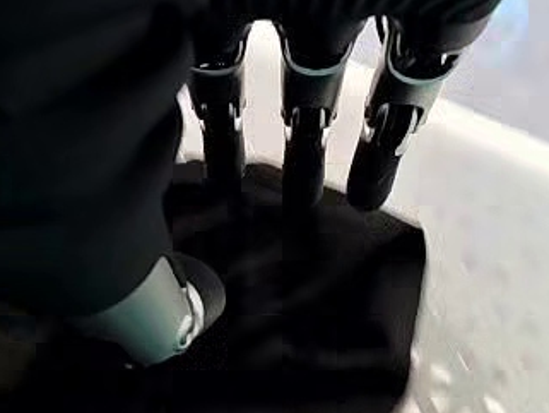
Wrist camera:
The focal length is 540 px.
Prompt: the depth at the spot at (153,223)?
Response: Around 78 mm.

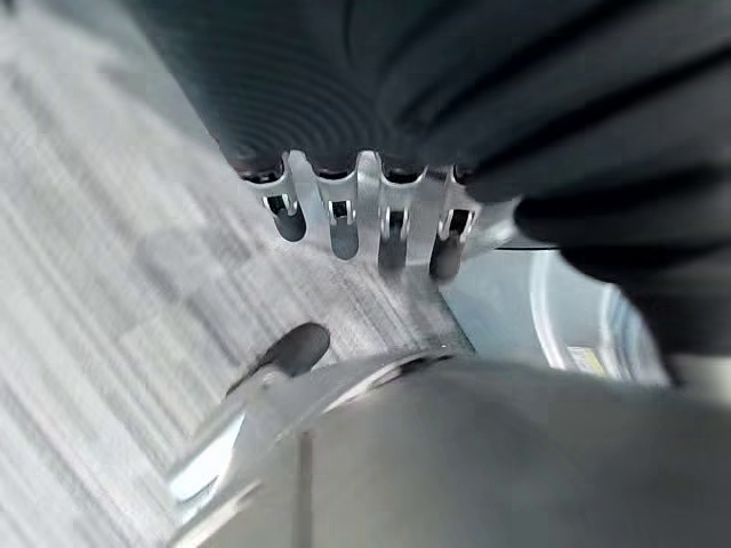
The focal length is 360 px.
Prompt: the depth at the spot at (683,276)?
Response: Around 64 mm.

